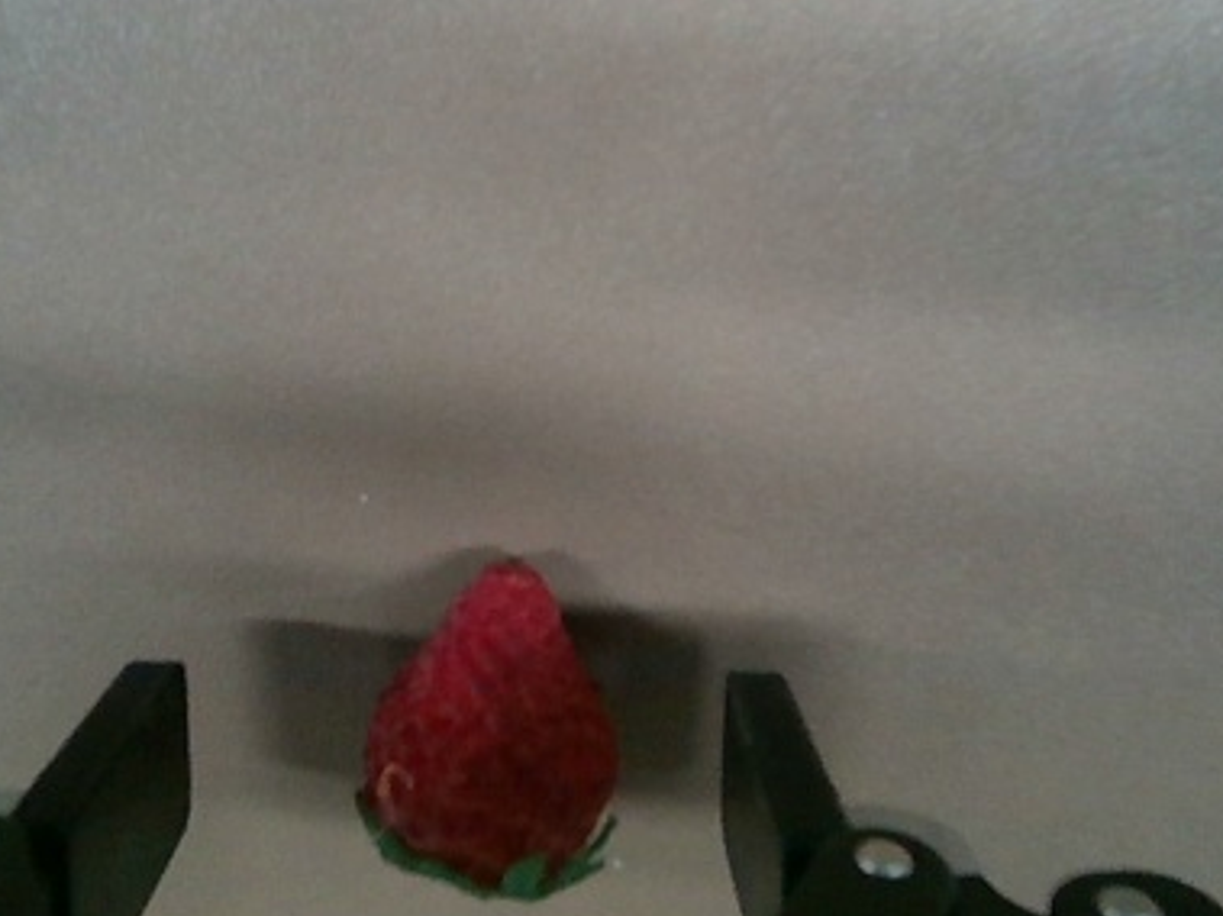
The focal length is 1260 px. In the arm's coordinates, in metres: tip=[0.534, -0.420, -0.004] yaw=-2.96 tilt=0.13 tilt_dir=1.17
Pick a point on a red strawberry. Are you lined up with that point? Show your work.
Red strawberry: at (492, 746)
Going straight down, the gripper lands at: (454, 767)
Offset right in the image ≈ 0.008 m
Offset up in the image ≈ 0.016 m
Image right, in the arm's axes = (cos(yaw), sin(yaw)) = (cos(-2.96), sin(-2.96)) = (-0.984, -0.181)
Image up, in the arm's axes = (-sin(yaw), cos(yaw)) = (0.181, -0.984)
Move = offset right × image right + offset up × image up = 0.008 × (-0.984, -0.181) + 0.016 × (0.181, -0.984) = (-0.005, -0.017) m
Goal = tip + move = (0.534, -0.420) + (-0.005, -0.017) = (0.529, -0.437) m
Length of the move = √((-0.005)² + (-0.017)²) = 0.018 m
Lined up (within 0.02 m)? 0.018 < 0.02, so yes
